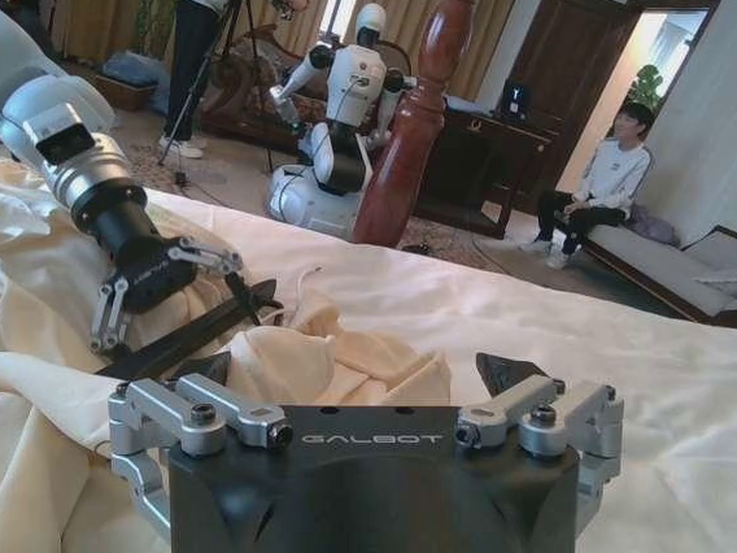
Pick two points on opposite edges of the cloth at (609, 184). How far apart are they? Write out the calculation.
Actual span ≈ 39.3 cm
Edges: (601, 205), (624, 151)
Apparent span = sqrt((624 - 601)^2 + (205 - 151)^2) = 59 px
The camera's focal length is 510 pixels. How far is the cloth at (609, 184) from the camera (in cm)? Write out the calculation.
Distance = focal length * actual span / apparent span = 510 * 39.3 / 59 = 339.7 cm
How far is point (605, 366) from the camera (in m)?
0.66
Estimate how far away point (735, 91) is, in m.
3.44
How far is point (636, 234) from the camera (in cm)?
348.7
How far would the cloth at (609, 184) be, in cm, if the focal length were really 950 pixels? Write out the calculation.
Distance = focal length * actual span / apparent span = 950 * 39.3 / 59 = 632.8 cm
